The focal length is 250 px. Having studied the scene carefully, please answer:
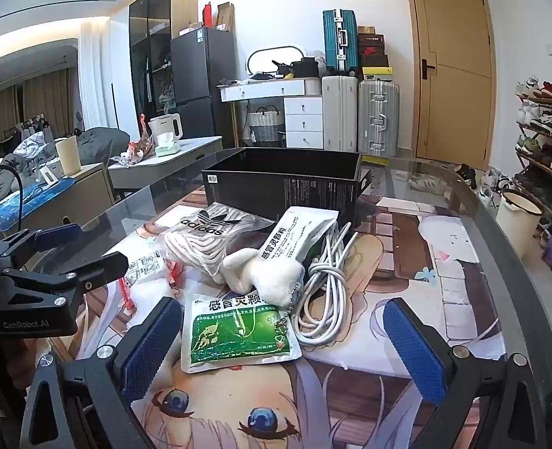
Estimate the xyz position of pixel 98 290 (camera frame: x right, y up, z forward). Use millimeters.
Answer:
(-192, -69, 206)

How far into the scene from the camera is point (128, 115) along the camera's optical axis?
103.84 inches

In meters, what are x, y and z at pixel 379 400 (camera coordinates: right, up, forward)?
(0.062, -0.106, 0.111)

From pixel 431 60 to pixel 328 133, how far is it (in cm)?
136.1

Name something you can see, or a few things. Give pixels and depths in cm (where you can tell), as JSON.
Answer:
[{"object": "white packet", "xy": [299, 235], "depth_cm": 21.1}, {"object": "shoe rack", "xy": [551, 135]}, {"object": "coiled white cable", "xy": [323, 295]}, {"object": "open black box", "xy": [283, 191], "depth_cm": 25.4}, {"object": "green medicine packet", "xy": [239, 327], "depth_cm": 15.9}, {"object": "white plush toy", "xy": [267, 275], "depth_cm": 17.0}]

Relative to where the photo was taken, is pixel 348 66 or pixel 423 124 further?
pixel 423 124

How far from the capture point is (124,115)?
265.8 centimetres

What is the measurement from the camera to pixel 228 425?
0.343 ft

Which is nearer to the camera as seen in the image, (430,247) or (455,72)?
(430,247)

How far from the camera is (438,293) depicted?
0.586 feet

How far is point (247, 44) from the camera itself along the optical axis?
214.8cm

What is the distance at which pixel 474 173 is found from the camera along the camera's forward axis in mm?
1462

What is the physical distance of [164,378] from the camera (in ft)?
0.417

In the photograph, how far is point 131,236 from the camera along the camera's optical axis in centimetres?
30.1

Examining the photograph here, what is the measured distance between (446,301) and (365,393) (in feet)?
0.378

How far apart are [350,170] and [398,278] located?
17.7 cm

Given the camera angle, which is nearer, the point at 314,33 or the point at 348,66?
the point at 348,66

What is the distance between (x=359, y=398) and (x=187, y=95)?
275.3cm
